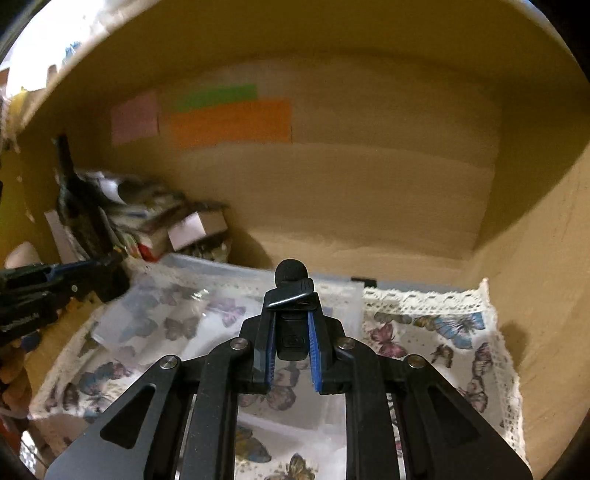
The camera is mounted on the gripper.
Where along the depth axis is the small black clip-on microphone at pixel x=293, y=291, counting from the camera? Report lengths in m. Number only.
0.105
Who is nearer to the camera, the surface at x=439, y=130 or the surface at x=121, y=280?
surface at x=439, y=130
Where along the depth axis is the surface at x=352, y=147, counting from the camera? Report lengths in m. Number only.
0.278
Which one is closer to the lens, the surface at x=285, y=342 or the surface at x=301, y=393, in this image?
surface at x=285, y=342
